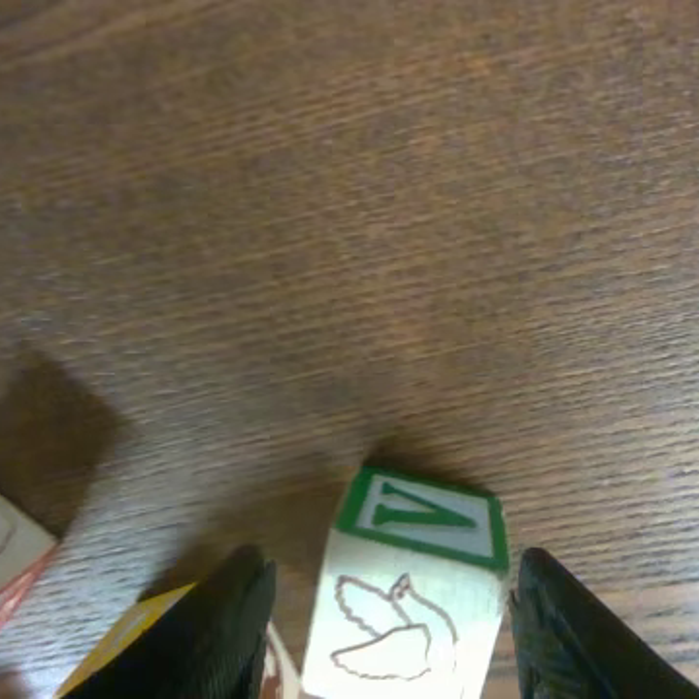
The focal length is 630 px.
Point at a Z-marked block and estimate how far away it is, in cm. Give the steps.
Position in the image: (408, 608)
Opposite edges: (322, 577), (501, 613)
Size in pixels = sqrt((501 - 322)^2 + (613 - 577)^2) = 183 px
Actual size ≈ 2.8 cm
Distance = focal length * actual size / size in pixels = 630 * 2.8 / 183 = 9.6 cm
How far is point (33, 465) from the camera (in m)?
0.137
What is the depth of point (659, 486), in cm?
12.3
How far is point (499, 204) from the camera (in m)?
0.117
